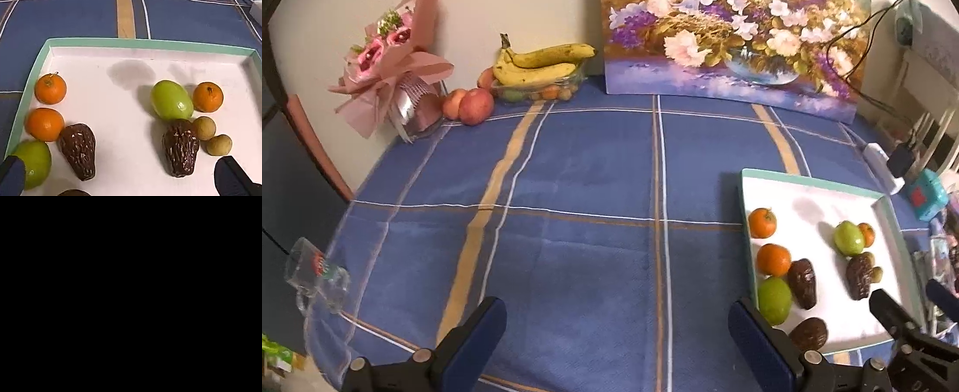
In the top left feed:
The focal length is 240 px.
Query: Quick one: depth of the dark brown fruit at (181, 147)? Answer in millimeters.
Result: Approximately 216 millimeters
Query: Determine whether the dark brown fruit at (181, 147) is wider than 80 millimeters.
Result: No
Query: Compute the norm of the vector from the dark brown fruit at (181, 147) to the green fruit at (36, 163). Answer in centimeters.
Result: Approximately 13 centimeters
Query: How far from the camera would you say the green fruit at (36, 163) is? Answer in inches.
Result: Approximately 8 inches
